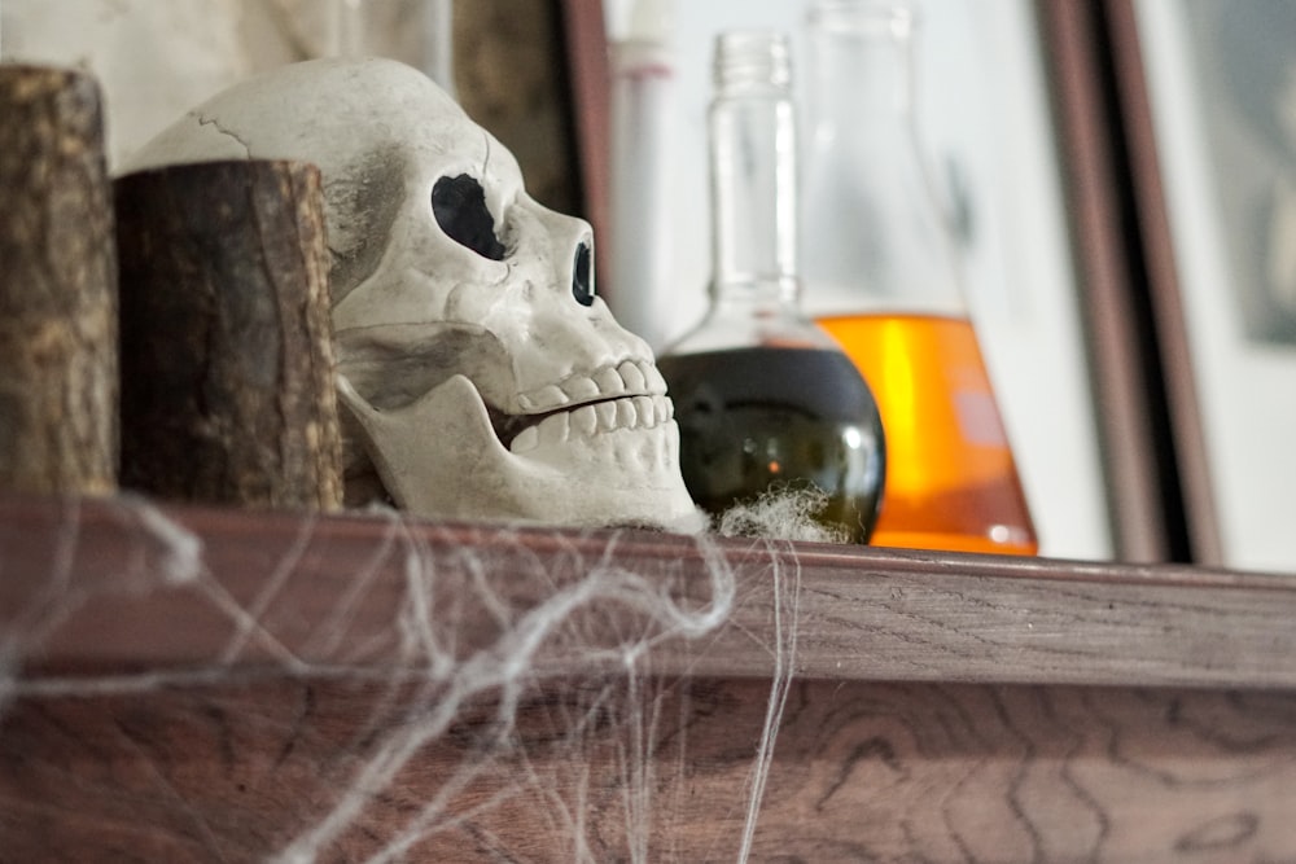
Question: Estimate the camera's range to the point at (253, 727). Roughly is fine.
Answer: The point at (253, 727) sits about 71cm away.

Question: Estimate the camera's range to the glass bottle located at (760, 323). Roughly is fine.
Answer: The glass bottle located at (760, 323) sits about 93cm away.

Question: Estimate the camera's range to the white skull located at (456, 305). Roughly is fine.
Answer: The white skull located at (456, 305) sits about 79cm away.

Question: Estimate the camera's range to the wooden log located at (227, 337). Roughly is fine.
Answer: The wooden log located at (227, 337) sits about 69cm away.

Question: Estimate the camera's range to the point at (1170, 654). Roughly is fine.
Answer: The point at (1170, 654) sits about 86cm away.

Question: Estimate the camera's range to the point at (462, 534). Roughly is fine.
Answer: The point at (462, 534) sits about 67cm away.

